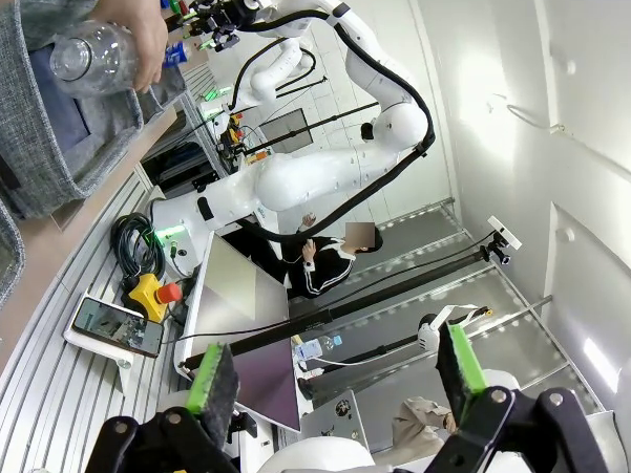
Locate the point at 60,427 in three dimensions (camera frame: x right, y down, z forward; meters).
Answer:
(-0.345, 0.256, 0.381)

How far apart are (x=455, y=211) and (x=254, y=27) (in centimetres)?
361.6

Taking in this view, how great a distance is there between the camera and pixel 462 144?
326.0cm

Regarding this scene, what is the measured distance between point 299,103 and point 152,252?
274.1 centimetres

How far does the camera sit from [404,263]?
366.0 cm

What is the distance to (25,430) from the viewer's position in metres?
0.320

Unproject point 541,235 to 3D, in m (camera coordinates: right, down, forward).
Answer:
(1.632, -0.012, 2.410)

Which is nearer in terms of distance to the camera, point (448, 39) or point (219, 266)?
point (219, 266)

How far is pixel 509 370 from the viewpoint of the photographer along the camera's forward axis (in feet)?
7.860

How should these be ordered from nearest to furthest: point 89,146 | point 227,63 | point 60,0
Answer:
point 60,0 < point 89,146 < point 227,63

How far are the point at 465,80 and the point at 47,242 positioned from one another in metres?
3.047

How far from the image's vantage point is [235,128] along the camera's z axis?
2238 mm

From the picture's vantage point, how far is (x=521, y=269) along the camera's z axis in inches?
113.35

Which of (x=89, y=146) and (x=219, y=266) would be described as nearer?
(x=89, y=146)

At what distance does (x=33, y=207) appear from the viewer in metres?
0.296

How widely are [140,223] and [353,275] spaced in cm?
311.3

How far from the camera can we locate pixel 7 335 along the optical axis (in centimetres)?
24.6

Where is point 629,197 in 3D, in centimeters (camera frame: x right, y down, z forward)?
(153.1, -19.6, 138.7)

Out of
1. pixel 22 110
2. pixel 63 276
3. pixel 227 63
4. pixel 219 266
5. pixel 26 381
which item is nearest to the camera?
pixel 22 110

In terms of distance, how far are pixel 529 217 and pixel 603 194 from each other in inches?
35.92

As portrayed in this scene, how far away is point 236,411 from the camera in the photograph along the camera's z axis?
752 mm

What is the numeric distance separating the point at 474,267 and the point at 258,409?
9.539ft

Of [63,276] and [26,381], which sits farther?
[63,276]
